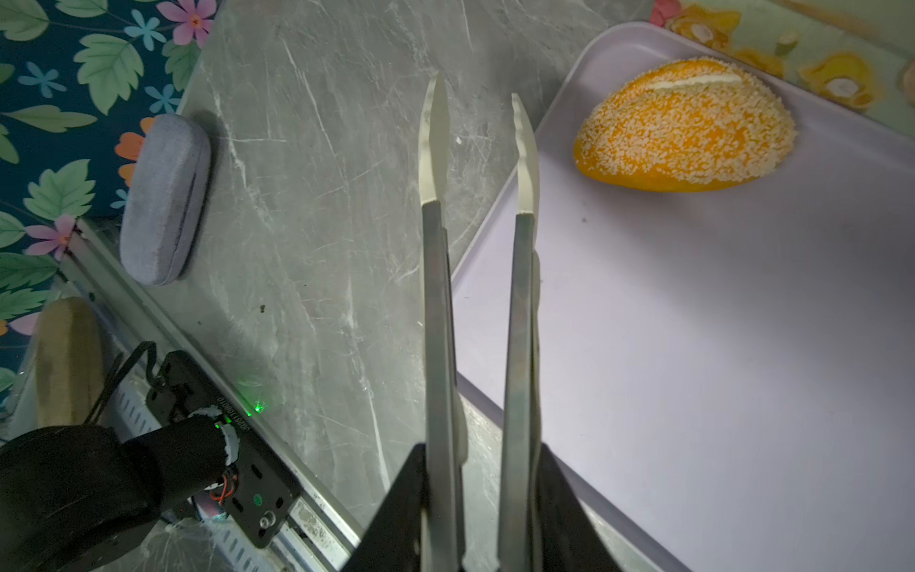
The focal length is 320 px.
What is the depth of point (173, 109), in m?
0.41
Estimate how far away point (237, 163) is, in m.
0.32
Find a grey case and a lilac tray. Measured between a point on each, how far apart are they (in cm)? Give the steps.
Grey case: at (166, 198), depth ~ 30.3 cm
Lilac tray: at (694, 347), depth ~ 20.9 cm
Gap across the image ~ 45.0 cm
Depth gap = 30.3 - 20.9 = 9.4 cm
Distance = sqrt(gap across the image**2 + depth gap**2) = sqrt(45.0**2 + 9.4**2) = 46.0 cm
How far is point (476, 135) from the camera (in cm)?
25.3
